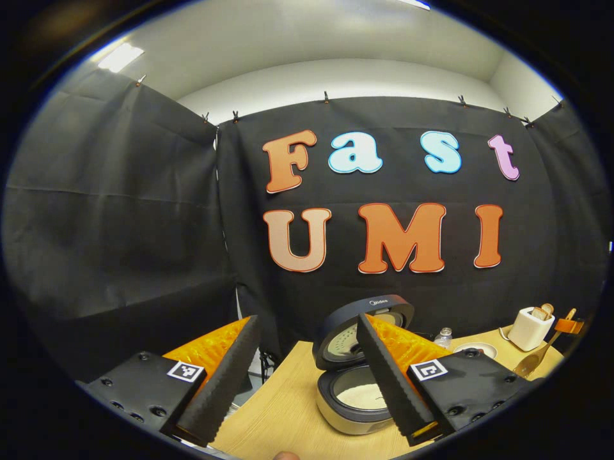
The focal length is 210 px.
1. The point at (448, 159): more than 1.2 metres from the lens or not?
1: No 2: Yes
1
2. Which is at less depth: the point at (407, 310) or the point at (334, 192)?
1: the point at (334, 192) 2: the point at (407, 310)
2
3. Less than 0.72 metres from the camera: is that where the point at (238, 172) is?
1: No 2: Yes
1
